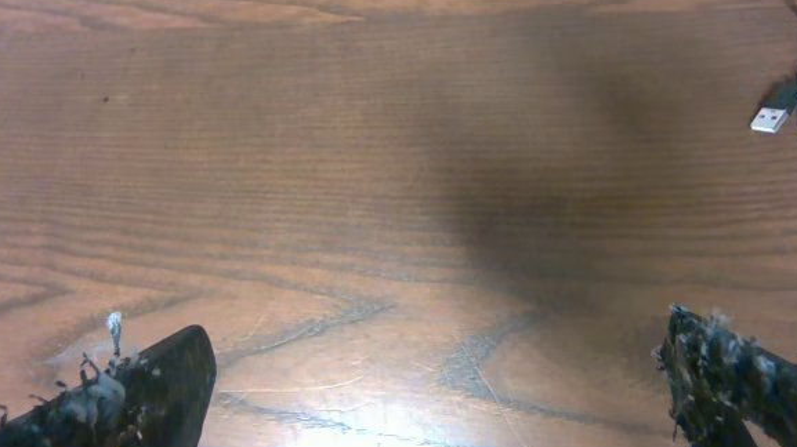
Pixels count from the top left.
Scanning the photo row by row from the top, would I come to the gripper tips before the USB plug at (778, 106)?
No.

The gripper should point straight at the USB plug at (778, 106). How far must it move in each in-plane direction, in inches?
Right: 7.6in, then up: 0.8in.

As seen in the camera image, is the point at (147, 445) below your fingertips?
Yes.

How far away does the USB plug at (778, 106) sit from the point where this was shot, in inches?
About 9.6in.

